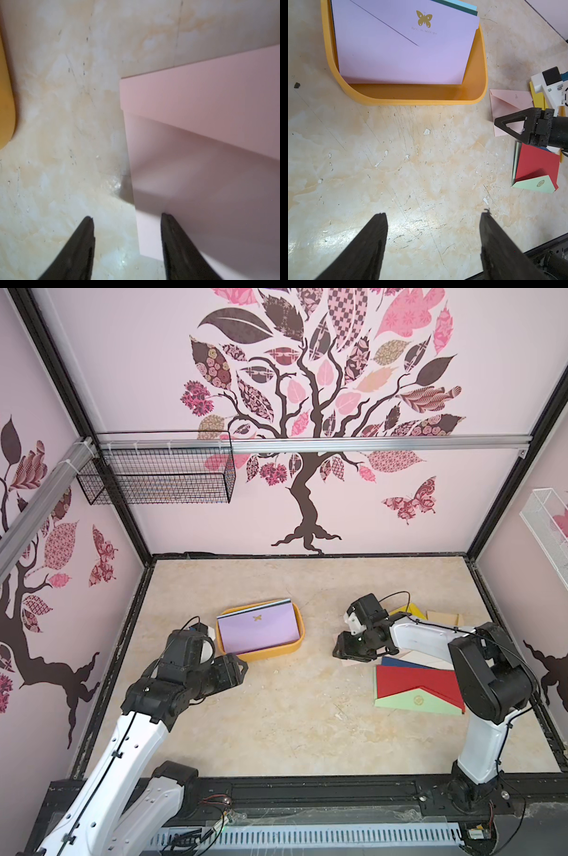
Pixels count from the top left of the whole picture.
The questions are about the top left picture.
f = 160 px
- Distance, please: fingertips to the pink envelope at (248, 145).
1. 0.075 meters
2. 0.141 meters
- 1
